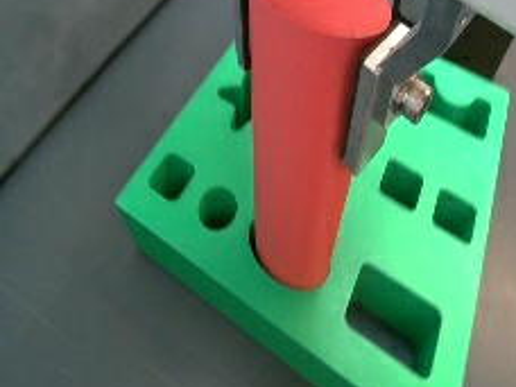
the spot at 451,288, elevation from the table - 5cm.
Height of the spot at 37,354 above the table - 0cm.
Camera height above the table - 25cm.
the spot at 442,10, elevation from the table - 20cm.
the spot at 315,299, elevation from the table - 5cm.
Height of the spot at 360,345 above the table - 5cm.
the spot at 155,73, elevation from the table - 0cm.
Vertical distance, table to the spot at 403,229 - 5cm.
